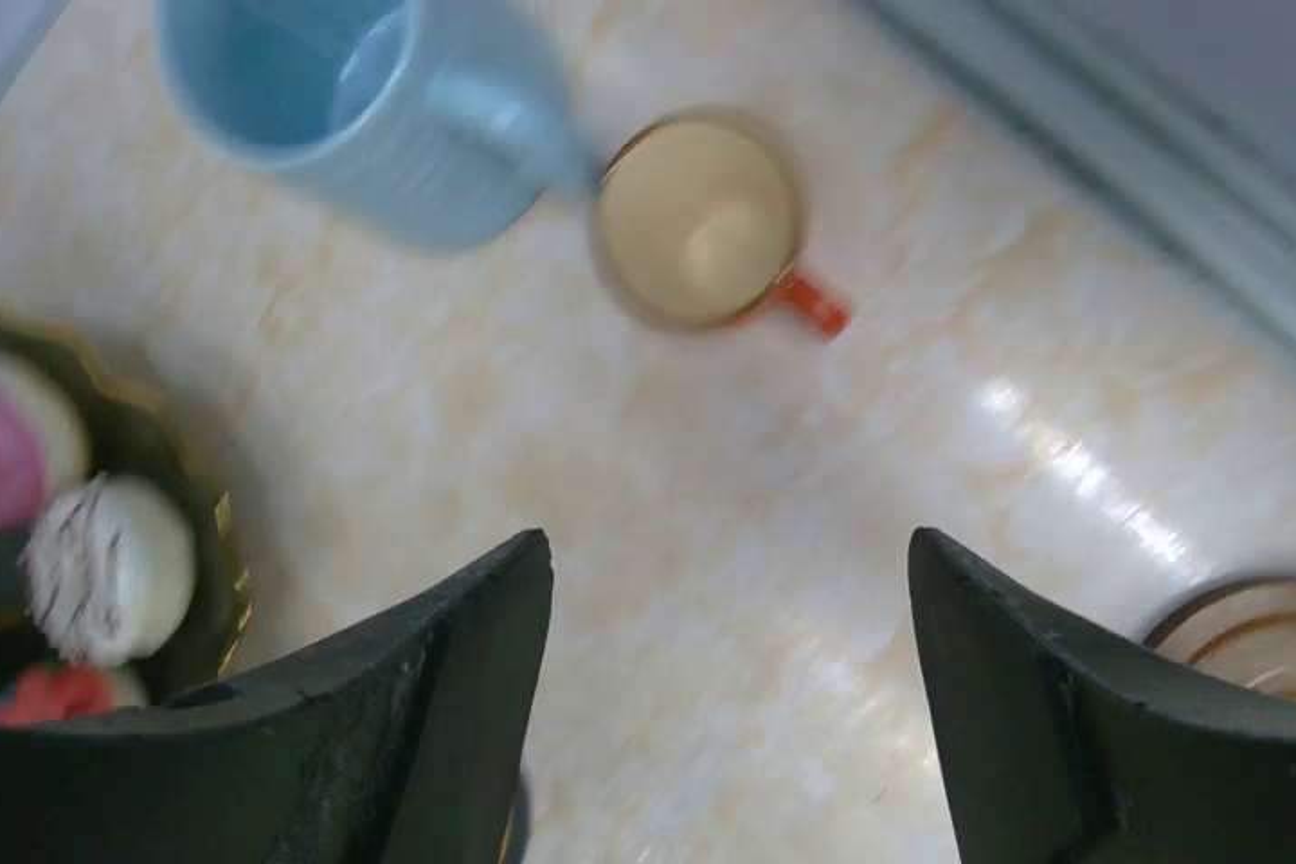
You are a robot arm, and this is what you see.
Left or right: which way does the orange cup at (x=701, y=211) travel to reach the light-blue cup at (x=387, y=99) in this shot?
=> left
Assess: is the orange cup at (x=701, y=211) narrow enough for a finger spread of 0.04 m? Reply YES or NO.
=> NO
